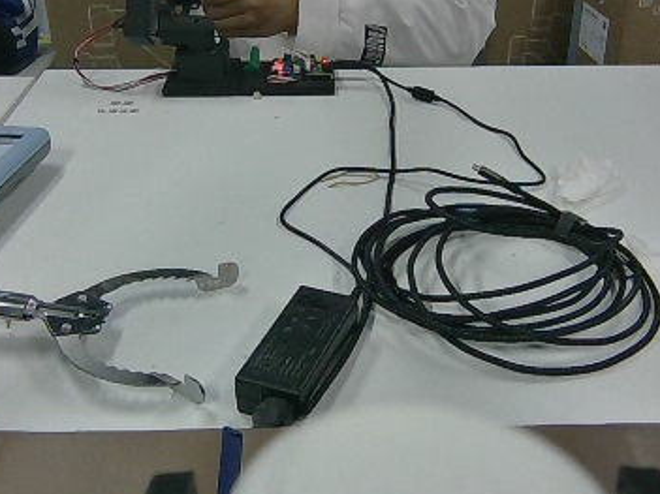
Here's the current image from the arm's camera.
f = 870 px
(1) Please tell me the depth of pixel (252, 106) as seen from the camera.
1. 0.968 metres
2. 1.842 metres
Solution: 1
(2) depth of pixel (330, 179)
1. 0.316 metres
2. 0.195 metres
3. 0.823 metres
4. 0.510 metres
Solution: 3
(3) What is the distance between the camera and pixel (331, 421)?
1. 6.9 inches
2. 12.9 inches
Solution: 1
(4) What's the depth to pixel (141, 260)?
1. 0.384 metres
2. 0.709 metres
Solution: 2
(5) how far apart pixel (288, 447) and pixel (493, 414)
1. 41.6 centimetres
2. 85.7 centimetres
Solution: 1
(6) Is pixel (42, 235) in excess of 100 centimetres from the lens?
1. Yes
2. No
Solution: 2
